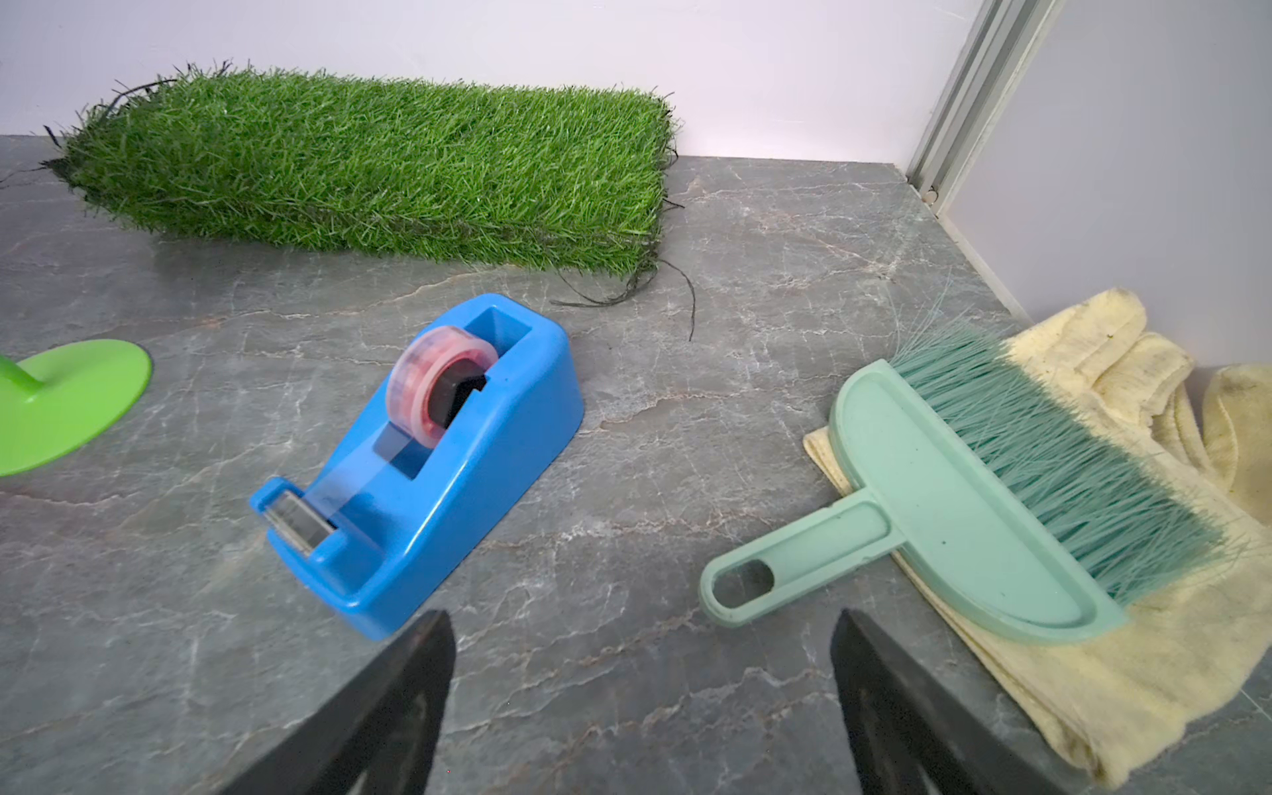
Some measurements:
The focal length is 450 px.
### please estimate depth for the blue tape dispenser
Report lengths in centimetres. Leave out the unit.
15.6

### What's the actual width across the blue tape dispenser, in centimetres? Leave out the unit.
6.4

